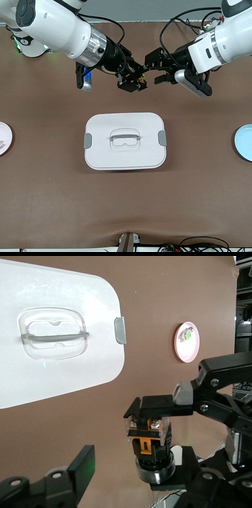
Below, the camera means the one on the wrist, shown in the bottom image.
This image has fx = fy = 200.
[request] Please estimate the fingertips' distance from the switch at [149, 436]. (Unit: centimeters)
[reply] 3.4
